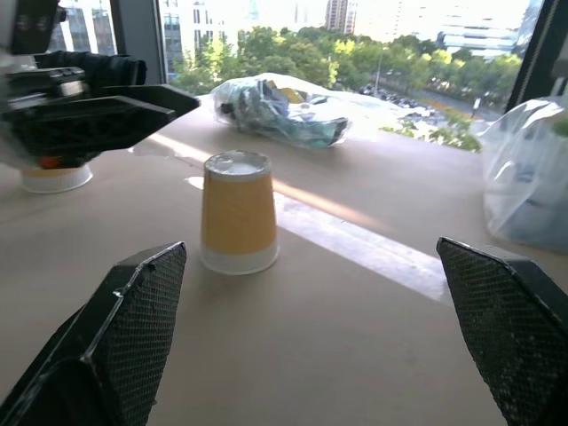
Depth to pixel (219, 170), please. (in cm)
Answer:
Approx. 26.4 cm.
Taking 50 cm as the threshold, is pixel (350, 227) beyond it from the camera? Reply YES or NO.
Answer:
NO.
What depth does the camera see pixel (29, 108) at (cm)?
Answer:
Approx. 19.1 cm.
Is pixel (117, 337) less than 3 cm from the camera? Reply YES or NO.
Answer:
NO.
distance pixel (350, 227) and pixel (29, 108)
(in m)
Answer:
Approx. 0.274 m.
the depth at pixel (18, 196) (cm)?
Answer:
Approx. 38.4 cm.
